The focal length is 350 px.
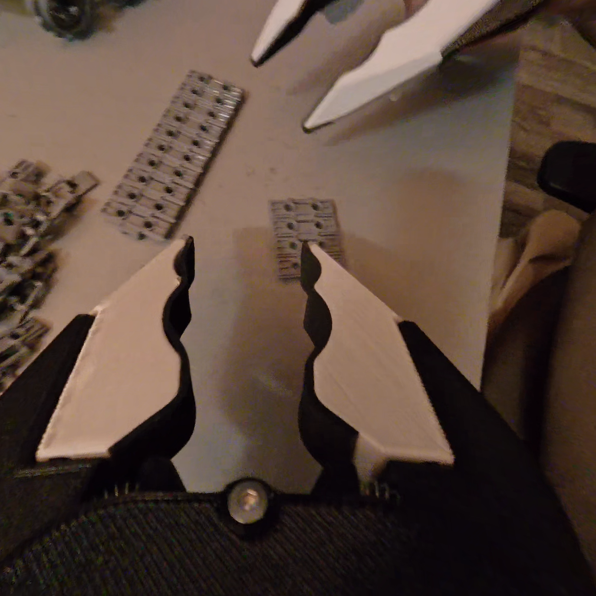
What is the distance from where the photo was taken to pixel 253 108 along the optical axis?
223 millimetres

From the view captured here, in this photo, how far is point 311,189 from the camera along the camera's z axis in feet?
0.70

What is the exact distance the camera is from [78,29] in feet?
0.66

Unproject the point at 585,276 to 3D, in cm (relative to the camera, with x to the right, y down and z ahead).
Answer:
(16.4, -1.4, 22.8)

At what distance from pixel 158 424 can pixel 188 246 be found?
7.3 cm

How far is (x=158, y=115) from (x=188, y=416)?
20.5 cm

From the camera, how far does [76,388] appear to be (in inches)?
2.72

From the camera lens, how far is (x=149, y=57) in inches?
8.56

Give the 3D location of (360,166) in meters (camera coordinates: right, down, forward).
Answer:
(0.037, -0.085, 0.227)

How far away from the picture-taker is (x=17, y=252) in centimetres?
15.7

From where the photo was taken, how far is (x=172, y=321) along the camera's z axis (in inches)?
3.64

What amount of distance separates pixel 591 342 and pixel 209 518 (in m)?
0.22

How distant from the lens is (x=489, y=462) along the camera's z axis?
0.223ft

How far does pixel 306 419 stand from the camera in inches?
3.14

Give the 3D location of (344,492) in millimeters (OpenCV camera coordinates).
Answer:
(7, 32, 61)

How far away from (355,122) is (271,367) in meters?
0.17

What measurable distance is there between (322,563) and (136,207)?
0.589 ft
